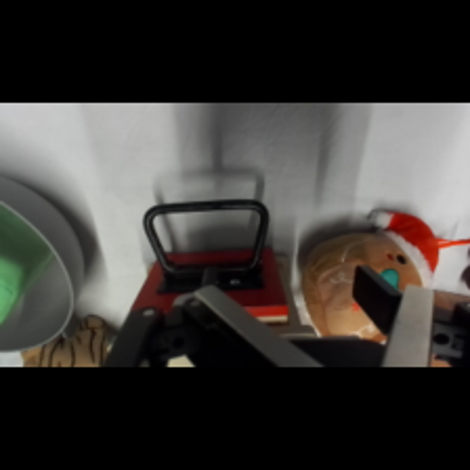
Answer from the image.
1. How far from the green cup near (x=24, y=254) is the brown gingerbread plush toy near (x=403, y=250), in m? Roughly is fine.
Approximately 0.33 metres
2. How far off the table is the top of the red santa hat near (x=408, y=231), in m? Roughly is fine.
Approximately 0.06 metres
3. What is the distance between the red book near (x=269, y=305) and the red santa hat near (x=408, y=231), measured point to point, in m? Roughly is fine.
Approximately 0.16 metres
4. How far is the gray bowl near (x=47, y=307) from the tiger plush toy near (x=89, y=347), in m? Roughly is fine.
Approximately 0.07 metres
